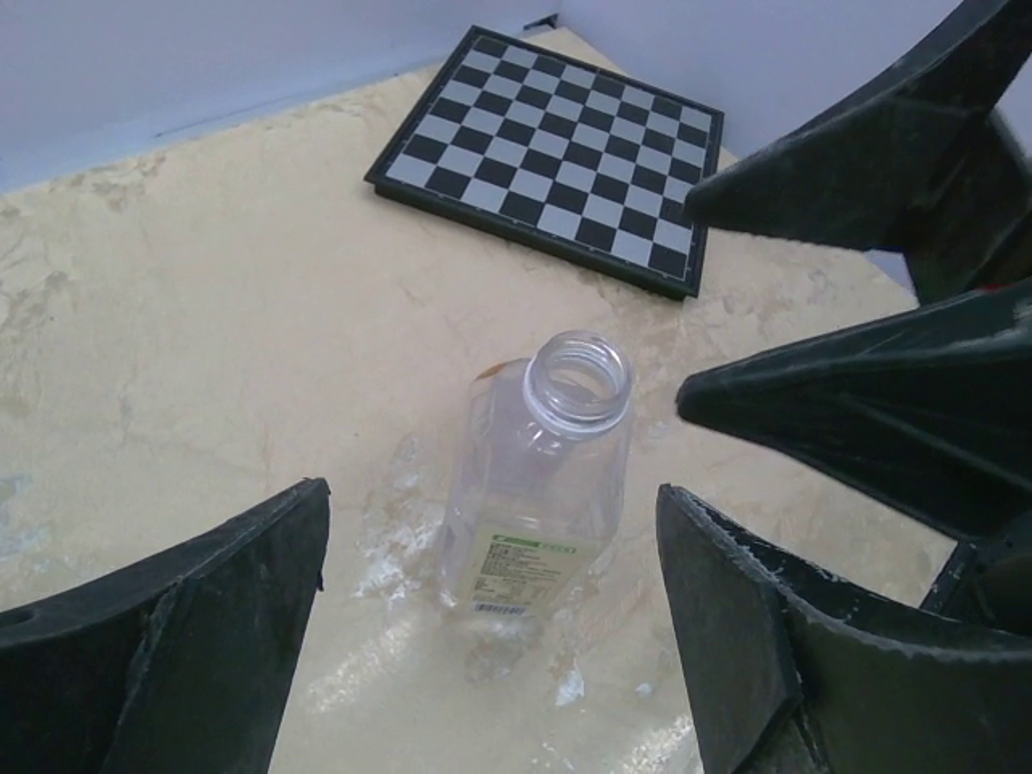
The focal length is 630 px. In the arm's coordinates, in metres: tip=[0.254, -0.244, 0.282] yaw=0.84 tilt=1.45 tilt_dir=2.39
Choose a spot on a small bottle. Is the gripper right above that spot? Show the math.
Small bottle: pixel (536, 499)
Spot straight below the gripper: (429, 690)
Gap right in the image ≈ 0.030 m
Gap up in the image ≈ 0.046 m
Image right, in the arm's axes = (cos(yaw), sin(yaw)) = (cos(0.84), sin(0.84)) = (0.667, 0.745)
Image up, in the arm's axes = (-sin(yaw), cos(yaw)) = (-0.745, 0.667)
Move = gap right × image right + gap up × image up = 0.030 × (0.667, 0.745) + 0.046 × (-0.745, 0.667) = (-0.014, 0.053) m
Target = tip + move = (0.254, -0.244) + (-0.014, 0.053) = (0.240, -0.191) m
Length of the move = √((-0.014)² + 0.053²) = 0.055 m
Lined up (within 0.02 m)? 0.055 ≥ 0.02, so no
